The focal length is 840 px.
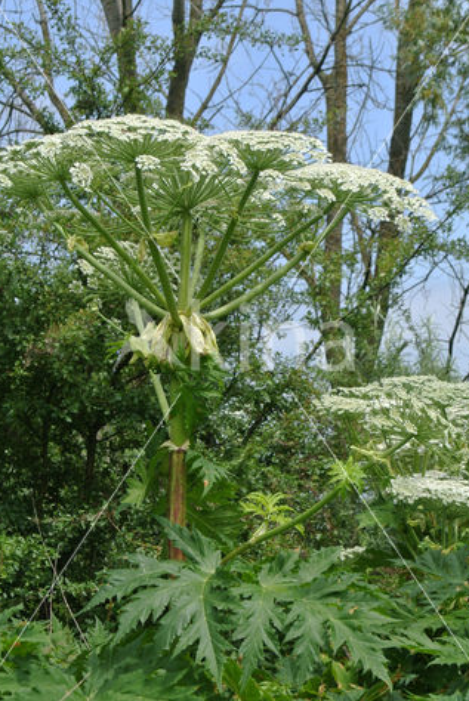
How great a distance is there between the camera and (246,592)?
176cm

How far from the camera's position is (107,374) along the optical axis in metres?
5.60

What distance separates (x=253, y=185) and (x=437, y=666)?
146cm

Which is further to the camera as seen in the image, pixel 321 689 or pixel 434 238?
pixel 434 238

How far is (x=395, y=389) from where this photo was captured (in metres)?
2.81

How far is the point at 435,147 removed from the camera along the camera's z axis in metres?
11.2

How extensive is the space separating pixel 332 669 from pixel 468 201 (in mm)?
7705

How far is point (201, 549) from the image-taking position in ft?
6.10

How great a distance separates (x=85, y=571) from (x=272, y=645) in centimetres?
421

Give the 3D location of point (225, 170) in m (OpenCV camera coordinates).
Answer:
(-0.02, -0.48, 2.23)

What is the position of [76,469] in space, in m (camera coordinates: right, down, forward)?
(-1.12, 0.84, 5.95)

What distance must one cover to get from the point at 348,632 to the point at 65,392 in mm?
4111

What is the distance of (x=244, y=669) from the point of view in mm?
1651

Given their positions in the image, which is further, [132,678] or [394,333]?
[394,333]

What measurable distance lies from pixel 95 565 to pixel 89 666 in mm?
3871

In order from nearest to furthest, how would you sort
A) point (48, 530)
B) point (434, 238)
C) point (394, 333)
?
point (48, 530)
point (394, 333)
point (434, 238)

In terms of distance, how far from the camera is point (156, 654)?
1783 mm

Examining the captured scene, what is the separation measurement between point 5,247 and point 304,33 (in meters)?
6.58

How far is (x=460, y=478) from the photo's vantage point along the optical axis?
9.66 feet

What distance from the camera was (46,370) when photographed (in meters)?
5.71

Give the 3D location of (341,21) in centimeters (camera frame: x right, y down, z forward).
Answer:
(133, -410, 1038)

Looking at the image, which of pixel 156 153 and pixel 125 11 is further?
pixel 125 11

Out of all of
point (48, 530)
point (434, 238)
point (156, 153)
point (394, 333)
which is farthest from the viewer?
point (434, 238)
